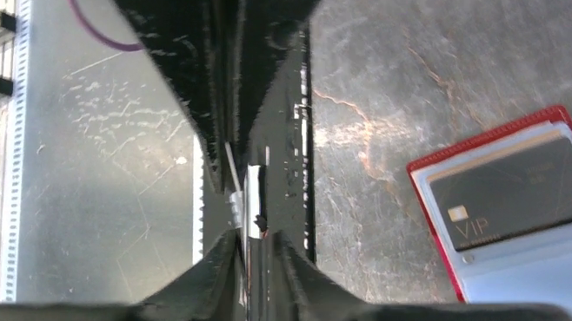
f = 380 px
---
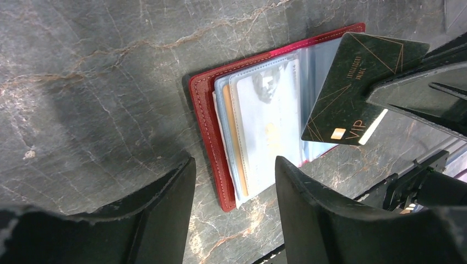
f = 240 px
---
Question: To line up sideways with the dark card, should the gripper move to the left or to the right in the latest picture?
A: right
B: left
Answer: A

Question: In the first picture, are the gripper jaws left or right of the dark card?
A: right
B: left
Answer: B

